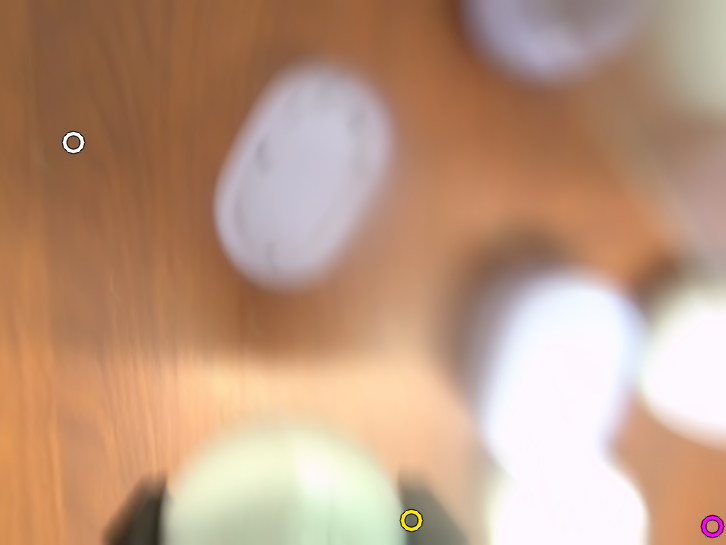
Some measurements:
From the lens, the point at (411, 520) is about 8.9 centimeters away.
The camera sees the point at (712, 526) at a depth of 19.4 centimeters.
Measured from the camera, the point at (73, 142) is 12.4 centimeters away.
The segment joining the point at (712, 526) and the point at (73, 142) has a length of 26.5 centimeters.
